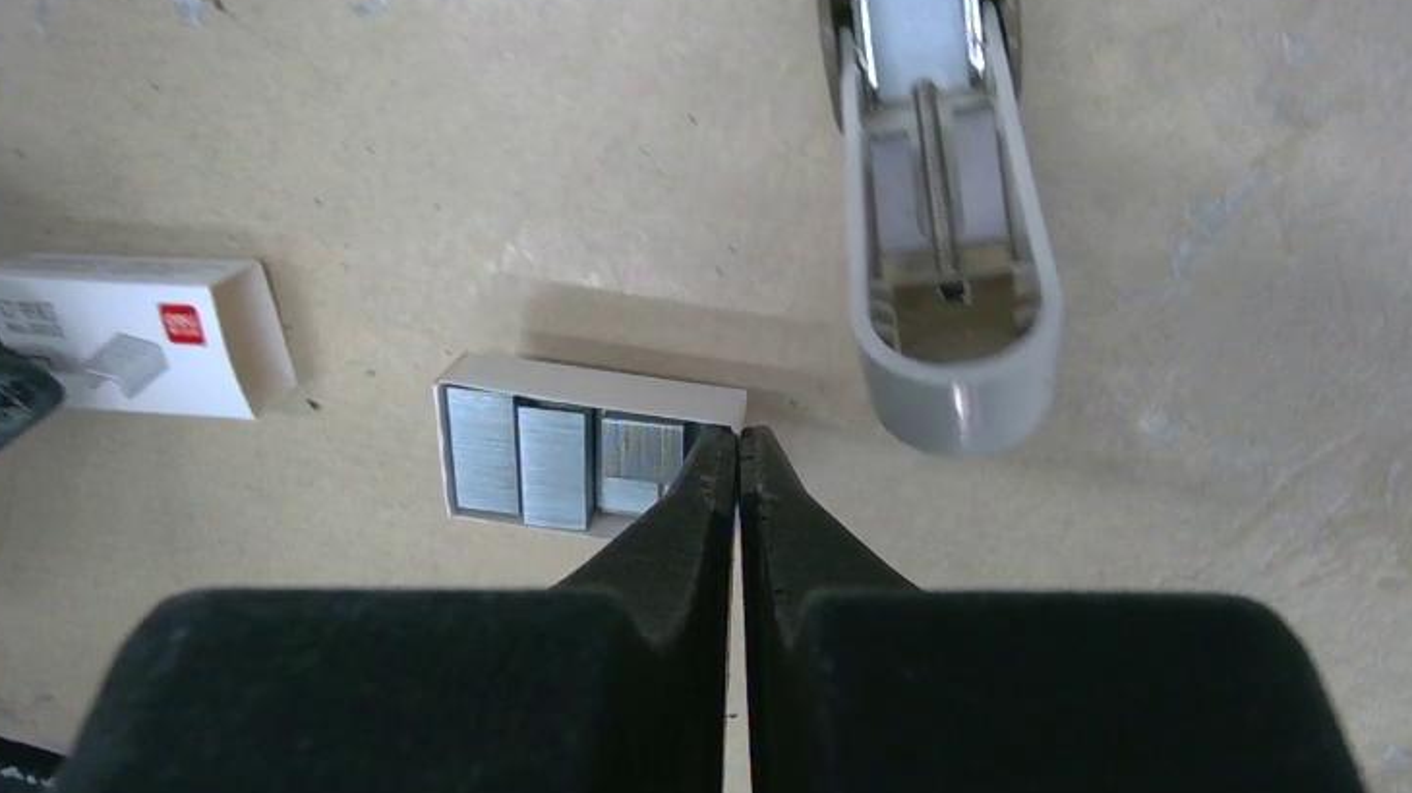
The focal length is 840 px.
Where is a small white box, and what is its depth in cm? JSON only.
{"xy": [153, 331], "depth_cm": 16.4}
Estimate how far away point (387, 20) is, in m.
0.150
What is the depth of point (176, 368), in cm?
16.8
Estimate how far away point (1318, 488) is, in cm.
15.8
